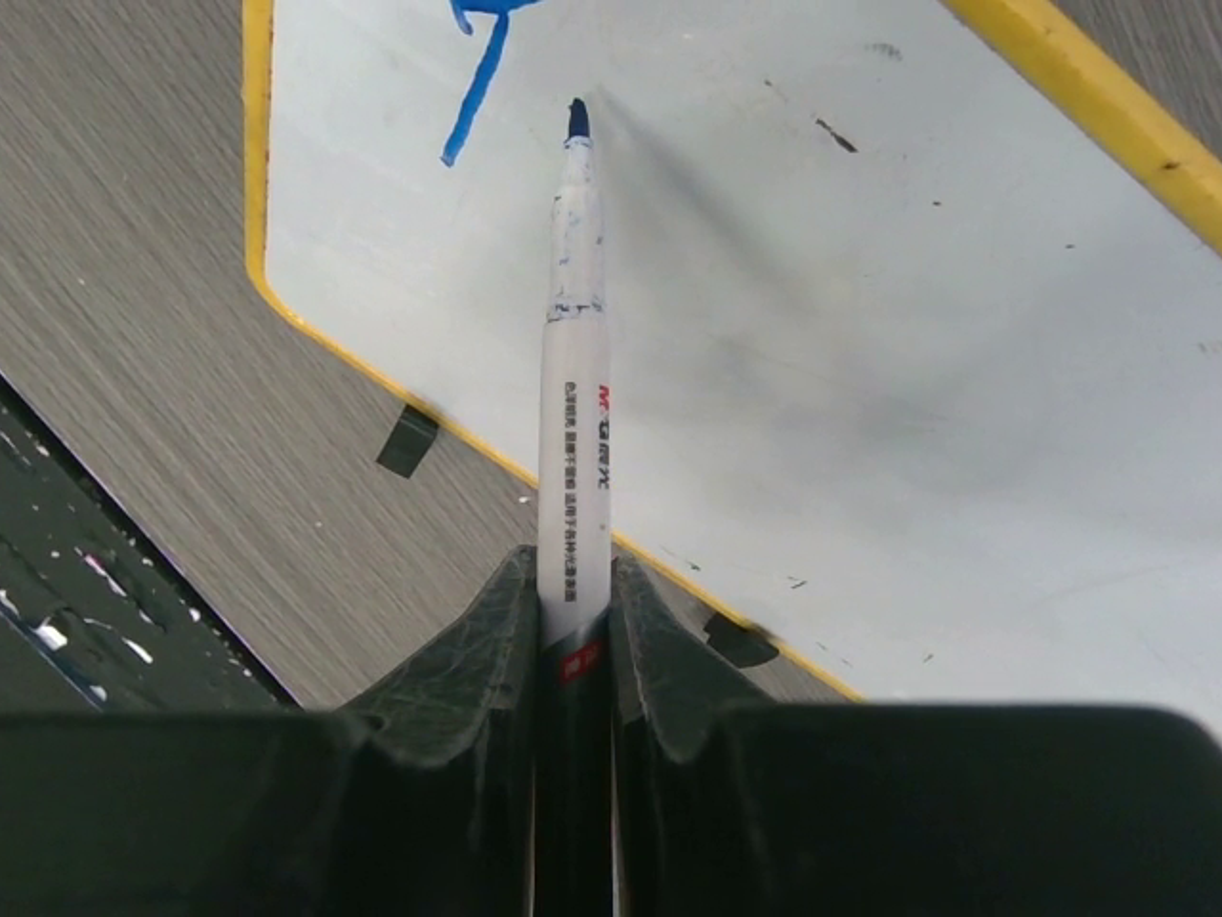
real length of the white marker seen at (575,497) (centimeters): 8.0
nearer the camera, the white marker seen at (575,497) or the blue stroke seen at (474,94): white marker
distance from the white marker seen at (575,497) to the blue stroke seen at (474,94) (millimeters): 77
